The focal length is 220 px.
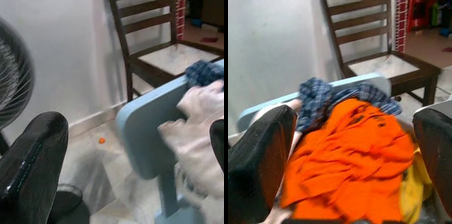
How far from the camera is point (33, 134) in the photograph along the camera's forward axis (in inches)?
3.00

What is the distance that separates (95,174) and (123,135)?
72.9 cm

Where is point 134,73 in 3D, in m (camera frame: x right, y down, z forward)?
(0.110, -0.191, 1.089)

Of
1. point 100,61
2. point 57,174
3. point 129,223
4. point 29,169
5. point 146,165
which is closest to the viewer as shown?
point 29,169

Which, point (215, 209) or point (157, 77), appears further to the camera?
point (157, 77)

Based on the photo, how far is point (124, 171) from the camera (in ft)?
3.485

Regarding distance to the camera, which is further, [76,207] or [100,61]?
[100,61]

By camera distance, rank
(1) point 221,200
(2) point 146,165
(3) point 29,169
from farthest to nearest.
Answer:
(2) point 146,165 > (1) point 221,200 > (3) point 29,169

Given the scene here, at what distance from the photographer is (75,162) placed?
3.732ft

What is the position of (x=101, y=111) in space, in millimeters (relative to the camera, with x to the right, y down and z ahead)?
(-62, -6, 1305)

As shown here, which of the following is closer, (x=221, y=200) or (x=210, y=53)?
(x=221, y=200)

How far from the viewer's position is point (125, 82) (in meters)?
1.304

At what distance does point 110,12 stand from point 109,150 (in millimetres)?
690

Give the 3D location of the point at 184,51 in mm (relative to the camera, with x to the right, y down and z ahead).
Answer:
(357, -301, 1078)

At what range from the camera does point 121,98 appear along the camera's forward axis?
134.4 cm

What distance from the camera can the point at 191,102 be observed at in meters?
0.327

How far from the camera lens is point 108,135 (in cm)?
125.7

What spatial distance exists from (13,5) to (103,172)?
31.50 inches

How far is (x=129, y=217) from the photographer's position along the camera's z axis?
90.2 cm

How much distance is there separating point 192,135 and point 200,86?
0.473 ft

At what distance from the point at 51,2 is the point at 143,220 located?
3.151 ft

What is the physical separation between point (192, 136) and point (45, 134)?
0.266 m

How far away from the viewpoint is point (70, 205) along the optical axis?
0.947 meters
